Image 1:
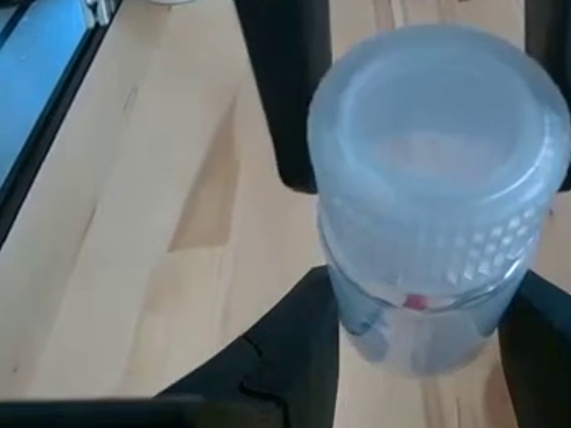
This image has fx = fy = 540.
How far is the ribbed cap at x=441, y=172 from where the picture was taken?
2.4 inches
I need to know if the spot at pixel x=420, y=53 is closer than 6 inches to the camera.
yes
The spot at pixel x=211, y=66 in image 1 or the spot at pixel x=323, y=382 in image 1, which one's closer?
the spot at pixel x=323, y=382 in image 1
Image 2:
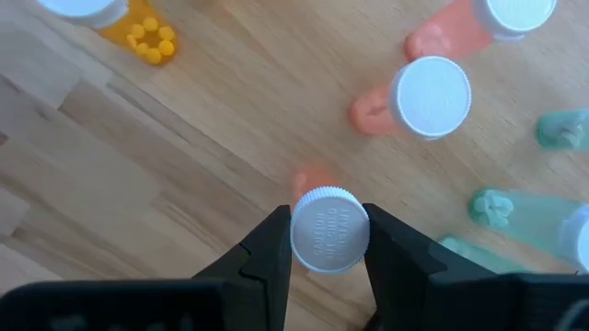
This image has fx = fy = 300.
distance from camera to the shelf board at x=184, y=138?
11.1 inches
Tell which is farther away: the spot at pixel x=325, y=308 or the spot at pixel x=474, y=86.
the spot at pixel x=325, y=308
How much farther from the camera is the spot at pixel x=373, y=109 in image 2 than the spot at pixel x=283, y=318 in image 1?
2.2 inches
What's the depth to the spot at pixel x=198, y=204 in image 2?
11.3 inches
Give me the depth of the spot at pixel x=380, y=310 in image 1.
3.1 inches
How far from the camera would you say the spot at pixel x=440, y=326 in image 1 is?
3.2 inches
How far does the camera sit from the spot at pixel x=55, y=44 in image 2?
10.3 inches
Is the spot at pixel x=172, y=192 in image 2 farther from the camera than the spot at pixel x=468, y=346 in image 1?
yes
